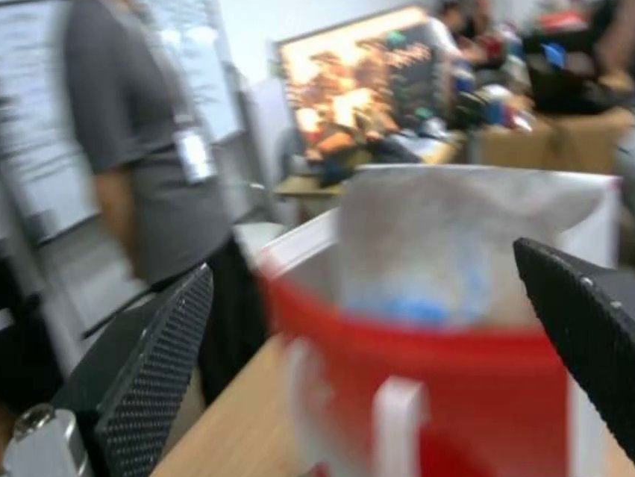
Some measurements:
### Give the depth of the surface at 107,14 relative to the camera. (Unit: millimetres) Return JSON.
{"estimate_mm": 871}

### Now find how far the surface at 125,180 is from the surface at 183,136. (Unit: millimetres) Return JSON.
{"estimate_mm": 173}

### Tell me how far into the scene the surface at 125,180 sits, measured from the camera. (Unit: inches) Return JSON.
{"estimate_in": 37.2}

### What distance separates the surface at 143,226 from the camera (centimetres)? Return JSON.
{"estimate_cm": 98.7}

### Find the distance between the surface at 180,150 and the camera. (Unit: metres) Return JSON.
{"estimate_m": 1.016}

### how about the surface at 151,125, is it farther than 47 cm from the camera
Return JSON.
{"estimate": true}

